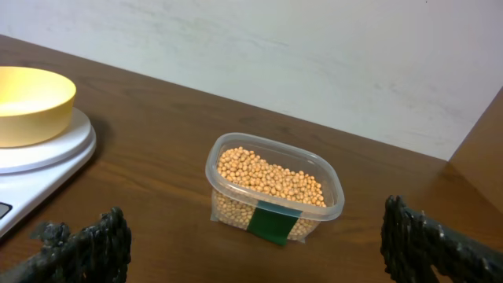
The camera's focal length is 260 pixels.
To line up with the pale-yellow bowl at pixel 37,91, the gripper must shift left.
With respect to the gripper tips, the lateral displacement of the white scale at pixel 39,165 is 0.22m left.
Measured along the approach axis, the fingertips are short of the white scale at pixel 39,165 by 0.15m.
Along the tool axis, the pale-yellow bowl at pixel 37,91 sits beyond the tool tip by 0.24m.
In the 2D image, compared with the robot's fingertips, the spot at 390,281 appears lower.
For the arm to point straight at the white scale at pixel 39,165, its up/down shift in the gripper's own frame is 0.06m down.
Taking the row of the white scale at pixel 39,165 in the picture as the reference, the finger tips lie below it.
